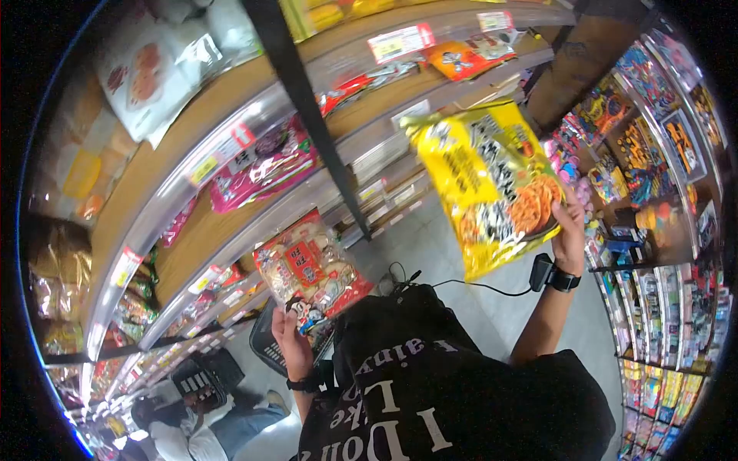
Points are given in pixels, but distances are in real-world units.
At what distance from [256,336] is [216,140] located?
1105 mm

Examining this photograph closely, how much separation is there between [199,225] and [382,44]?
52.0cm

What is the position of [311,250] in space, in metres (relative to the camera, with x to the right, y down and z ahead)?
(-0.131, 0.031, 0.449)

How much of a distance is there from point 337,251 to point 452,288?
4.052ft

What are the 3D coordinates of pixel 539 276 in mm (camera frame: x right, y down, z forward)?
(293, 75, 352)

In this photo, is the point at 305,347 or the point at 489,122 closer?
the point at 489,122

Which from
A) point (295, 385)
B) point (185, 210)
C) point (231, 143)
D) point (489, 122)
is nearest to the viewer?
point (231, 143)

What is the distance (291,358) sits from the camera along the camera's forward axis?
38.2 centimetres

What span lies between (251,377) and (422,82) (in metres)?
2.089

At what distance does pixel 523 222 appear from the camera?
0.960 ft

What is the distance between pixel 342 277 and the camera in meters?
0.425

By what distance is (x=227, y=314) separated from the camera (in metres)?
0.891

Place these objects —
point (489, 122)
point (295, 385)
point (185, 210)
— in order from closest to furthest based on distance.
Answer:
point (489, 122)
point (295, 385)
point (185, 210)

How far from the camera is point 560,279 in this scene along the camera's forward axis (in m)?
0.326

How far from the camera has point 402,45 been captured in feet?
0.766

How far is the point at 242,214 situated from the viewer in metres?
0.430

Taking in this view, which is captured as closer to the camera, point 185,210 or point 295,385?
point 295,385

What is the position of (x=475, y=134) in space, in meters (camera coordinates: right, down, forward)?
(0.140, -0.146, 0.301)

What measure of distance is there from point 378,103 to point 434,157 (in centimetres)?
20.0

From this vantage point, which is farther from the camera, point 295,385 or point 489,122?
point 295,385

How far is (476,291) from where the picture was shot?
1507 millimetres

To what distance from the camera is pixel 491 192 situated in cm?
29.7

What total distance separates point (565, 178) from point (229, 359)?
9.872 feet
